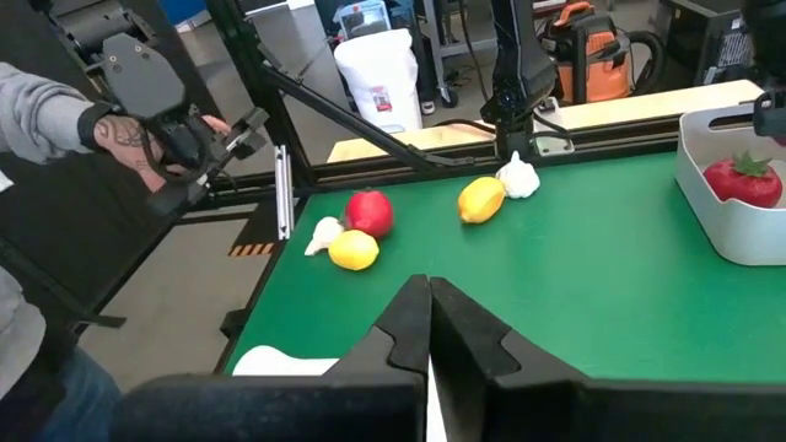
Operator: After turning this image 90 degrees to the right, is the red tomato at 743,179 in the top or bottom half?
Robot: bottom
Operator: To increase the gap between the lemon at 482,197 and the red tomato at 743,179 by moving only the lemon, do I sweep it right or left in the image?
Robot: left
